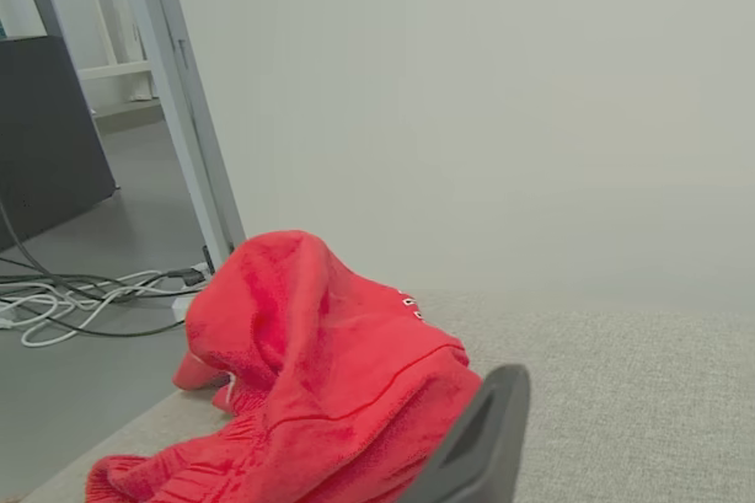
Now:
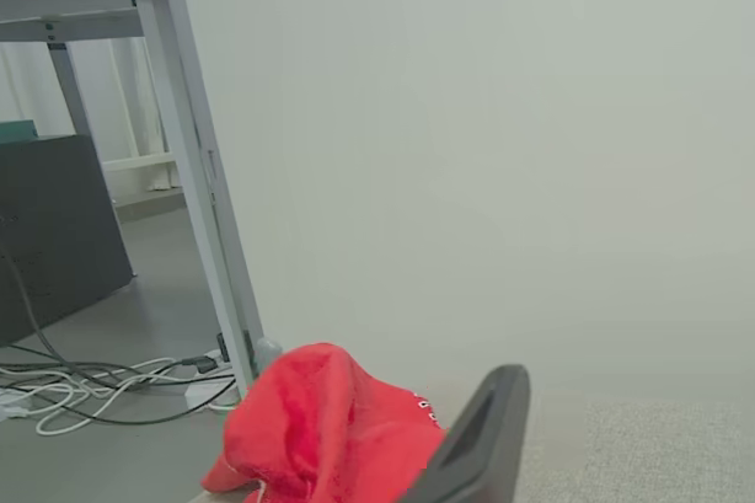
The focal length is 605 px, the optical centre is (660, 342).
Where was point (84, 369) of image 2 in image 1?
[68, 281]
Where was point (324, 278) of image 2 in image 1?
[306, 182]
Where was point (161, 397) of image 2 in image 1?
[148, 310]
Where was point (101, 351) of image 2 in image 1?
[86, 263]
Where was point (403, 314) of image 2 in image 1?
[392, 221]
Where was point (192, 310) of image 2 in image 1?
[177, 223]
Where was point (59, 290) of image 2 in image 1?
[38, 201]
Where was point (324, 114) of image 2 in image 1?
out of view
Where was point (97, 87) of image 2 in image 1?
out of view
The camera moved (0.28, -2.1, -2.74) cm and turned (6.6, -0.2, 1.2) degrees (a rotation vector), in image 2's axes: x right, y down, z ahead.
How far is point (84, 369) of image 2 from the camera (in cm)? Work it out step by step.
Same point in image 1: (68, 281)
Lens distortion: too large to triangulate
Depth ≈ 128.9 cm
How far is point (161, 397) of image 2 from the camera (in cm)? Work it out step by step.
Same point in image 1: (148, 310)
Lens distortion: too large to triangulate
Depth ≈ 119.0 cm
